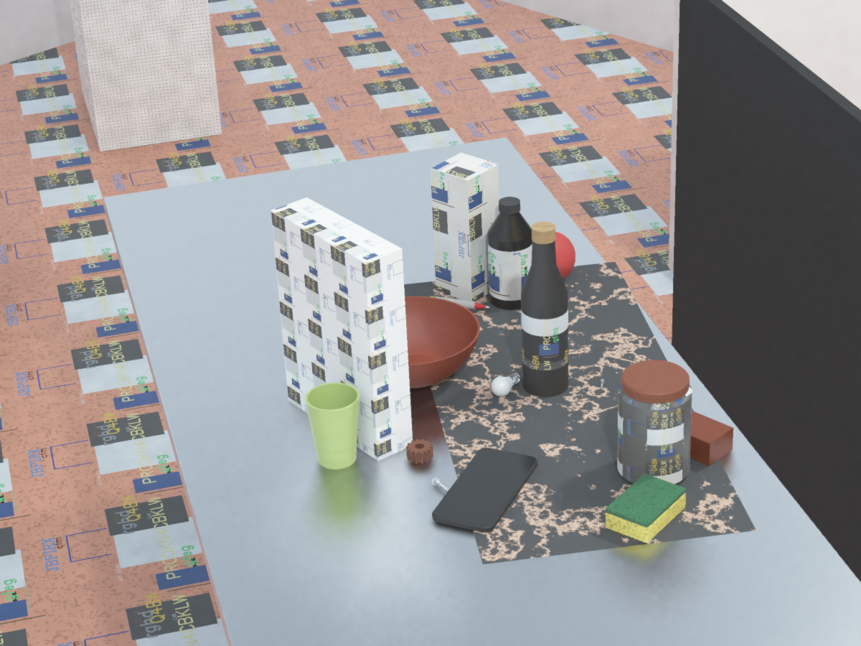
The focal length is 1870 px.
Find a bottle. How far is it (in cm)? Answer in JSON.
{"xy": [509, 255], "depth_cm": 259.1}
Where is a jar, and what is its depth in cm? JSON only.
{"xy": [654, 421], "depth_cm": 217.9}
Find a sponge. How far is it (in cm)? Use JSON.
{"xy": [645, 507], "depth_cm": 214.7}
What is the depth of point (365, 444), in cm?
231.8
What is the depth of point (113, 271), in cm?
451.2
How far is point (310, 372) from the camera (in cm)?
237.0
